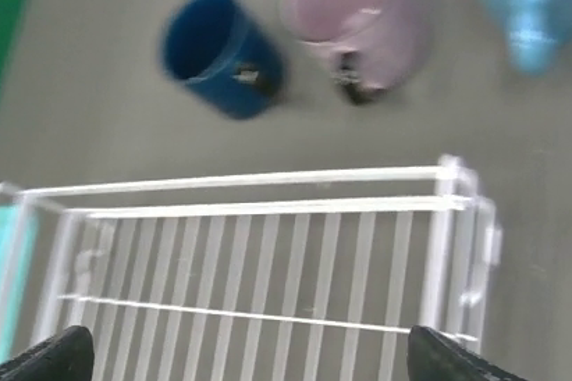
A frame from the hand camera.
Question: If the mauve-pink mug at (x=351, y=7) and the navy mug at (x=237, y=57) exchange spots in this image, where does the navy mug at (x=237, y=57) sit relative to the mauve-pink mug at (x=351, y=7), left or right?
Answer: right

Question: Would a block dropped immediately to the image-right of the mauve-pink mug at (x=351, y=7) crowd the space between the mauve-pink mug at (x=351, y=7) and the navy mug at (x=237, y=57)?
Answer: no

